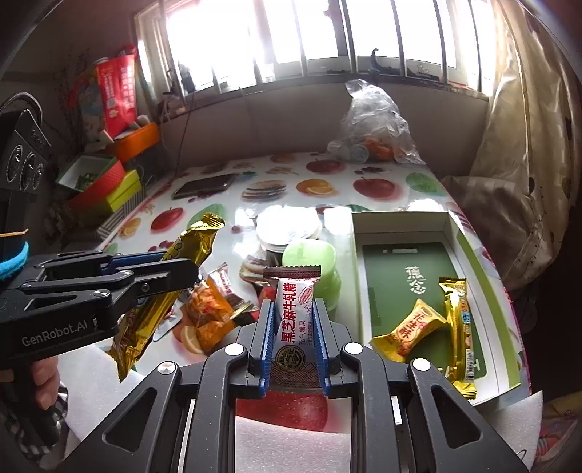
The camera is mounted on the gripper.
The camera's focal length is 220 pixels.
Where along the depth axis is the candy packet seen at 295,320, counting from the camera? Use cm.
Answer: 10.7 centimetres
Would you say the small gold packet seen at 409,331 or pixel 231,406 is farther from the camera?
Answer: The small gold packet seen at 409,331
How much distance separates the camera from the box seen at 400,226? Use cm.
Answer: 28.0 centimetres
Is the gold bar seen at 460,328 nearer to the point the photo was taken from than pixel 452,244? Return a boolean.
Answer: True
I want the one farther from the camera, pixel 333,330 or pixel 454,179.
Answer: Pixel 454,179
